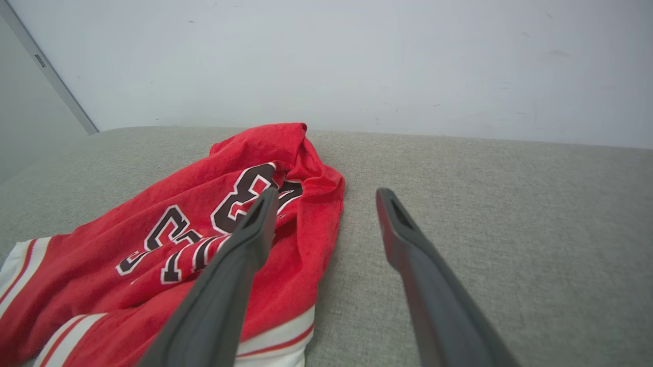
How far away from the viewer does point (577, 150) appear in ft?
0.926

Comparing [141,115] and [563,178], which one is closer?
[563,178]

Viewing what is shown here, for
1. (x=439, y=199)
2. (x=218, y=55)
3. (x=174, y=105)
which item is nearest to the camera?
(x=439, y=199)

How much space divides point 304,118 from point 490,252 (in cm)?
45.6

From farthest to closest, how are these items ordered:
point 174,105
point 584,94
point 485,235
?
1. point 174,105
2. point 584,94
3. point 485,235

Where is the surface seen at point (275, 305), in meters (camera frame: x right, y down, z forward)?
(-0.028, 0.069, 0.138)

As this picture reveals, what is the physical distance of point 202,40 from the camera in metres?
0.511

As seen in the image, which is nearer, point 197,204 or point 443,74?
point 197,204

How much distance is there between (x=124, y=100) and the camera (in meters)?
0.696

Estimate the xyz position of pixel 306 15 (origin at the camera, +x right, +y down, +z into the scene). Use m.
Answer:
(-0.034, -0.288, 0.429)

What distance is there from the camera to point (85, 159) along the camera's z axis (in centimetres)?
39.4

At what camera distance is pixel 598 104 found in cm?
37.9

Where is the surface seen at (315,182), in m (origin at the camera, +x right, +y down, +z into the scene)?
(-0.010, 0.001, 0.223)

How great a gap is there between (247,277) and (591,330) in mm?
202

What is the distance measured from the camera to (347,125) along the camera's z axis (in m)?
0.537

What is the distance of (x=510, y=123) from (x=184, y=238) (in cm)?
52.9

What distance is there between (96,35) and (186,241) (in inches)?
28.51

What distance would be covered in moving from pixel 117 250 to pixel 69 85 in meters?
0.902

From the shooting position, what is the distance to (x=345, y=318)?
15.9 cm

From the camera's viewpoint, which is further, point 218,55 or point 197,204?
point 218,55

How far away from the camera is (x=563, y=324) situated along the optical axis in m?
0.141

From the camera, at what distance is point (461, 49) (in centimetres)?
39.5

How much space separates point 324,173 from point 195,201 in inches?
4.74
